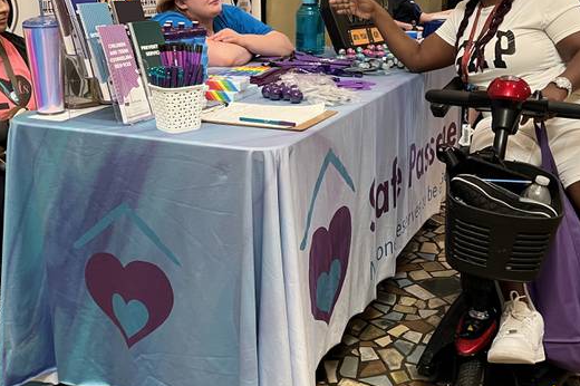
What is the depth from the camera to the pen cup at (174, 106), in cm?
158.8
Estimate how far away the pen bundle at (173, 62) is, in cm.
159.6
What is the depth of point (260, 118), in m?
1.733
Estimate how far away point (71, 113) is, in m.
1.744
